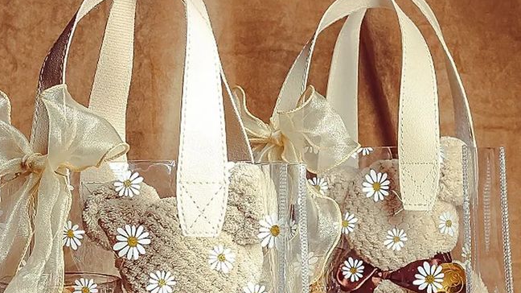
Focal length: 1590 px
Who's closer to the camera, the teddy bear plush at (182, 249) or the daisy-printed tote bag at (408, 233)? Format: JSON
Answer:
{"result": "teddy bear plush"}
